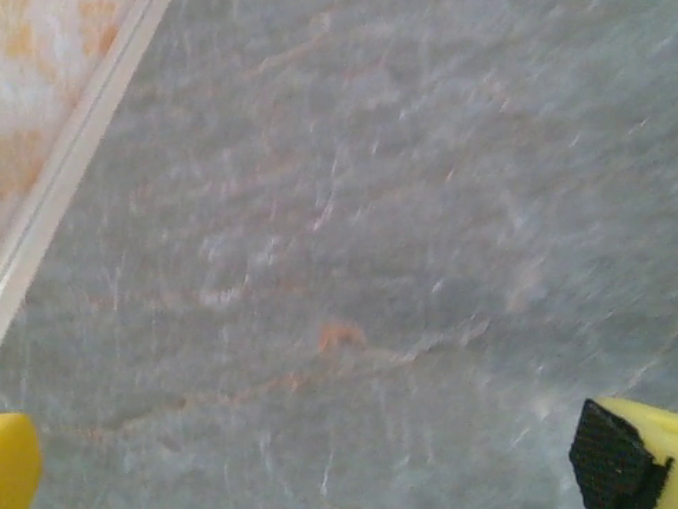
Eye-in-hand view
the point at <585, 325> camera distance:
203 mm.
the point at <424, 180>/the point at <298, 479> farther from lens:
The point at <424, 180>.
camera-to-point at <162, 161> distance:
296 mm.
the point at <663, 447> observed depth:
77 mm.
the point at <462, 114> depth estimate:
261 mm.
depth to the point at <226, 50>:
329 mm.
